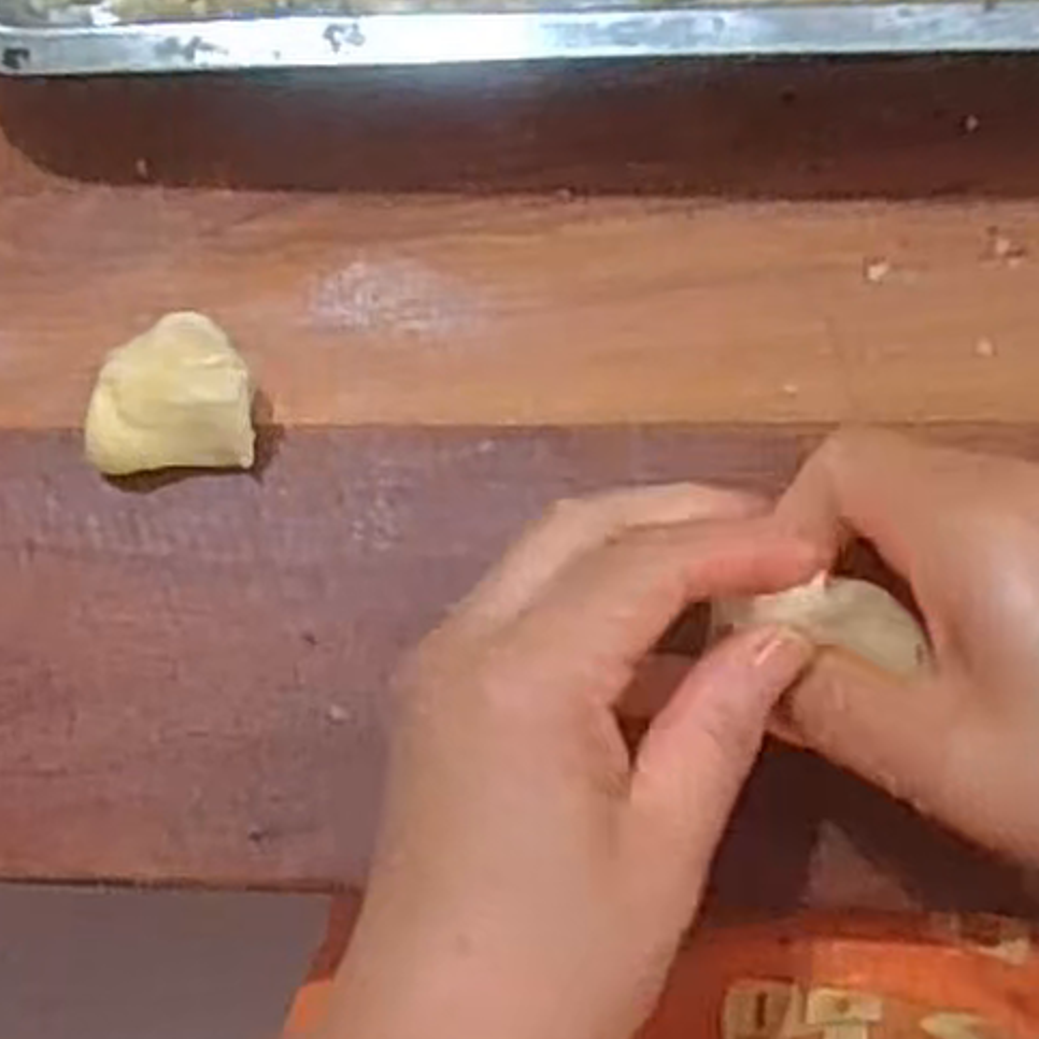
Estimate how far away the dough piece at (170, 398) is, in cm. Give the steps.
Endpoints: (86, 404), (258, 404)
True span ~ 4.6 cm
Span in pixels = 258 - 86 = 172 px
Focal length ~ 1580 px
Distance from the camera = focal length * true span / span in pixels = 1580 * 4.6 / 172 = 42.3 cm
